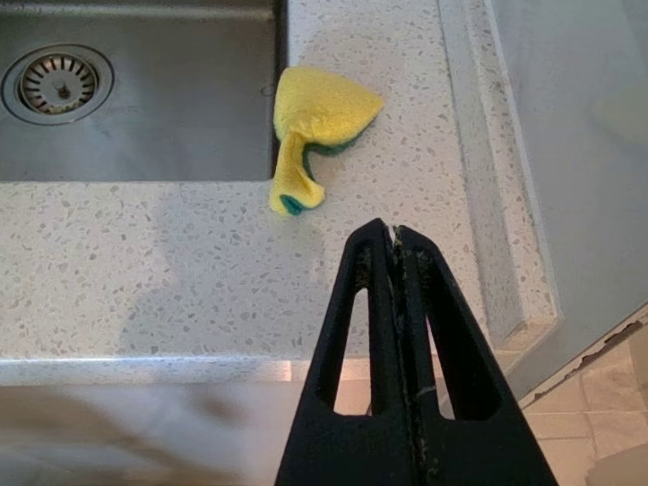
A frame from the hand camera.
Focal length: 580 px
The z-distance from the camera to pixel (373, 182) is 11 inches.
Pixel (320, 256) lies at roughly 10 inches from the camera.
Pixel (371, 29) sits 13 inches from the camera.
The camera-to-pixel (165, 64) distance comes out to 24 inches.
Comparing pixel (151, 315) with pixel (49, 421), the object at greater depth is pixel (49, 421).
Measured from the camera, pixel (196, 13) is 25 inches away.
